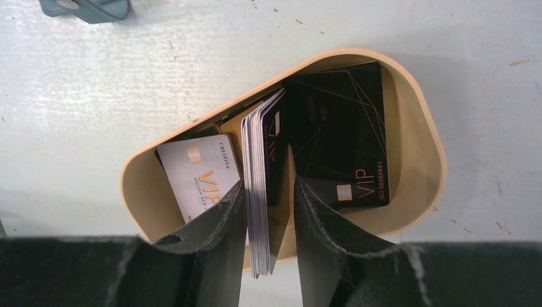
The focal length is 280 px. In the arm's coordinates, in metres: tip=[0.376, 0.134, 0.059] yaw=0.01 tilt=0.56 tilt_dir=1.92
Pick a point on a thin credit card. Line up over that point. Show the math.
Thin credit card: pixel (198, 159)
Where the gripper would land: (270, 184)
Error right in the picture ~ -0.054 m
Error up in the picture ~ 0.000 m
Picture right, in the arm's axes = (cos(yaw), sin(yaw)) = (cos(0.01), sin(0.01)) = (1.000, 0.010)
Picture up, in the arm's axes = (-sin(yaw), cos(yaw)) = (-0.010, 1.000)
Move = error right * picture right + error up * picture up = -0.054 * (1.000, 0.010) + 0.000 * (-0.010, 1.000) = (-0.054, -0.001) m
Goal = tip + move = (0.376, 0.134) + (-0.054, -0.001) = (0.322, 0.133) m
Length of the move = sqrt((-0.054)**2 + (-0.001)**2) = 0.054 m
Lined up before moving (within 0.02 m)? 0.054 >= 0.02, so no
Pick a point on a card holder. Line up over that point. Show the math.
Card holder: pixel (417, 159)
Where the gripper would land: (270, 184)
Error right in the picture ~ 0.077 m
Error up in the picture ~ 0.013 m
Picture right, in the arm's axes = (cos(yaw), sin(yaw)) = (cos(0.01), sin(0.01)) = (1.000, 0.010)
Picture up, in the arm's axes = (-sin(yaw), cos(yaw)) = (-0.010, 1.000)
Move = error right * picture right + error up * picture up = 0.077 * (1.000, 0.010) + 0.013 * (-0.010, 1.000) = (0.077, 0.014) m
Goal = tip + move = (0.376, 0.134) + (0.077, 0.014) = (0.453, 0.148) m
Length of the move = sqrt(0.077**2 + 0.014**2) = 0.078 m
Lined up before moving (within 0.02 m)? 0.078 >= 0.02, so no
